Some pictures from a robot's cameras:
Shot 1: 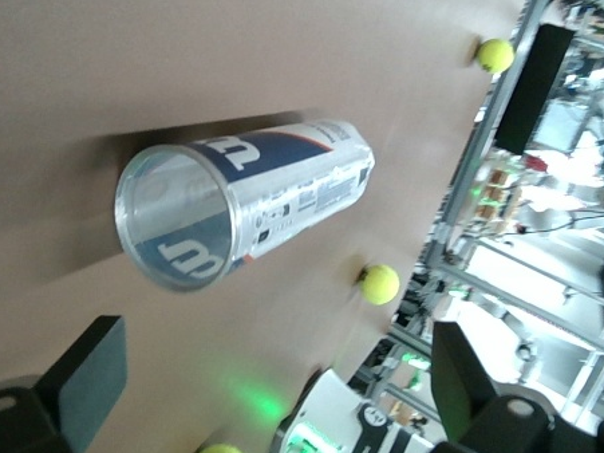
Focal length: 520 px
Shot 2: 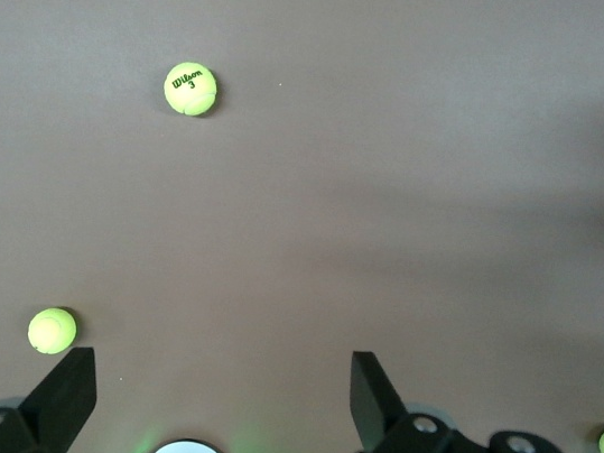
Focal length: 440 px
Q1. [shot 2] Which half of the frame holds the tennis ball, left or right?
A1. left

